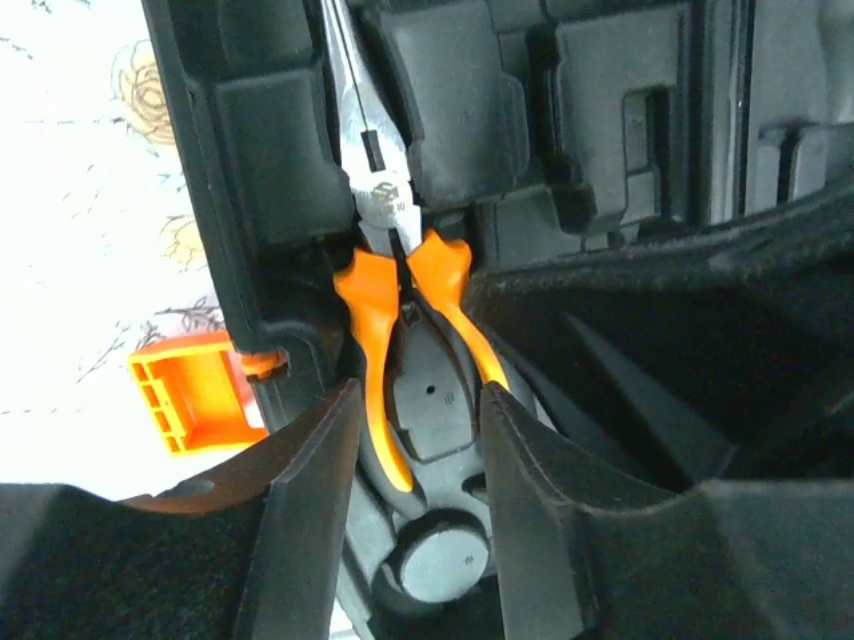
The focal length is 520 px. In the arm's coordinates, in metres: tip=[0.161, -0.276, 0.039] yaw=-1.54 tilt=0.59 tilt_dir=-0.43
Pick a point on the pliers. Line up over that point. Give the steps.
Pliers: pixel (375, 166)
Going straight down, the gripper lands at: (410, 380)
Offset right in the picture ≈ -0.009 m
Offset up in the picture ≈ 0.061 m
Picture right, in the arm's axes = (cos(yaw), sin(yaw)) = (cos(-1.54), sin(-1.54)) = (0.031, -1.000)
Picture up, in the arm's axes = (-sin(yaw), cos(yaw)) = (1.000, 0.031)
Move = offset right × picture right + offset up × picture up = -0.009 × (0.031, -1.000) + 0.061 × (1.000, 0.031) = (0.061, 0.011) m
New position = tip + move = (0.161, -0.276) + (0.061, 0.011) = (0.222, -0.265) m
Distance to move = √(0.061² + 0.011²) = 0.062 m
Lined up to begin with (within 0.02 m)? 0.062 ≥ 0.02, so no
